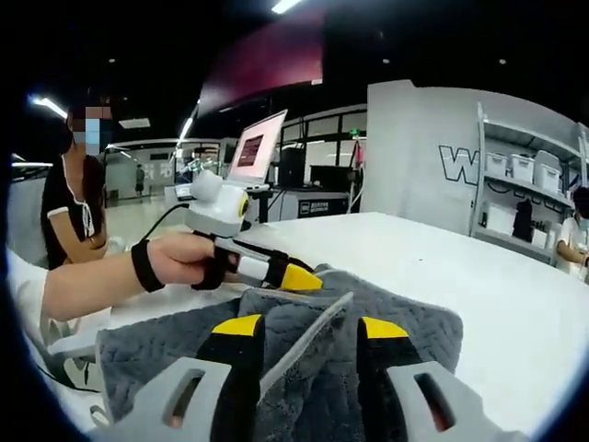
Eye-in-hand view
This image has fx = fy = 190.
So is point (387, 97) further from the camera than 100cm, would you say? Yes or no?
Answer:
yes
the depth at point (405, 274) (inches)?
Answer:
about 13in
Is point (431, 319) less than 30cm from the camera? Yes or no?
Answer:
yes
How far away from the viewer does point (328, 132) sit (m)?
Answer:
about 3.69m
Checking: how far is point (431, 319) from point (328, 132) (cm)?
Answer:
about 415cm
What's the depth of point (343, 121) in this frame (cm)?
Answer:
about 338cm
